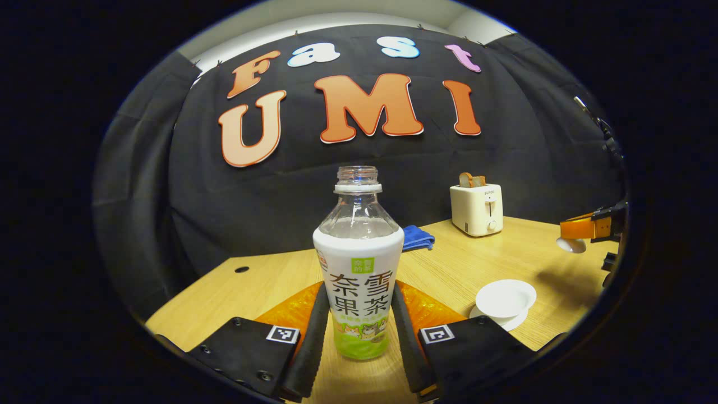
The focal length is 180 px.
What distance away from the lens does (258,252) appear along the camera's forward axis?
2.027ft

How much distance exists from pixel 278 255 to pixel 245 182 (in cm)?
33.8

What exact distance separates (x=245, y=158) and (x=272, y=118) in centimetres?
20.2

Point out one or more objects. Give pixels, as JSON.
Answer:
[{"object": "clear glossy plastic water bottle", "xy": [358, 264]}]

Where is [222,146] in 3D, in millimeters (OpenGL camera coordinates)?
(-550, 272, -529)

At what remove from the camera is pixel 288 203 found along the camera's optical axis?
0.616m

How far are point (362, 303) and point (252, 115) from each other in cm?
78.4

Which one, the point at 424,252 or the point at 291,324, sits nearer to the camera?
the point at 291,324

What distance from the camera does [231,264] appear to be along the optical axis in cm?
52.4

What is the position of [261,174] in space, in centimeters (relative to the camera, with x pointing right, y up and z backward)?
(-35.7, 13.0, -57.6)

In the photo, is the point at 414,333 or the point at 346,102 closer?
the point at 414,333

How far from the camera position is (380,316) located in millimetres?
118

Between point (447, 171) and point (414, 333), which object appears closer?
point (414, 333)

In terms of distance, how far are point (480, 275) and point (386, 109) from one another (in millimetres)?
677

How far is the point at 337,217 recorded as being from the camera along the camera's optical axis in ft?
0.362

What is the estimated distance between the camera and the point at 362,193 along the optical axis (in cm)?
11.1

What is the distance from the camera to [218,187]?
1.772 ft

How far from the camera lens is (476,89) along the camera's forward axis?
497mm
